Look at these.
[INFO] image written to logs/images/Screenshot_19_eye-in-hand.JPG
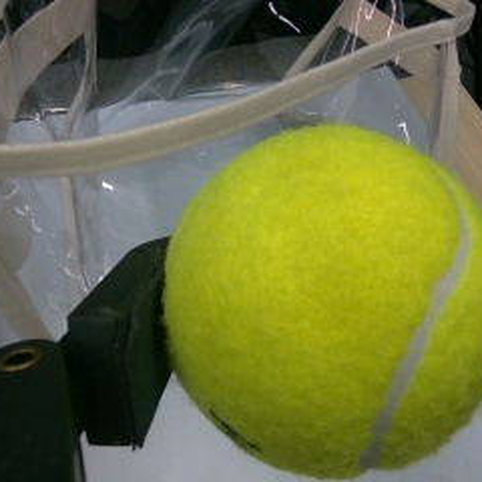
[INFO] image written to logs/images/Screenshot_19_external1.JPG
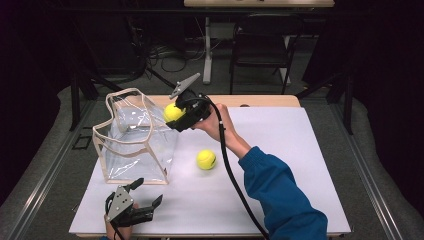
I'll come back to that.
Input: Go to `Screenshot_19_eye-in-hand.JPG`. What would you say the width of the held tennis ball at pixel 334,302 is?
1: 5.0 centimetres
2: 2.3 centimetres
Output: 1
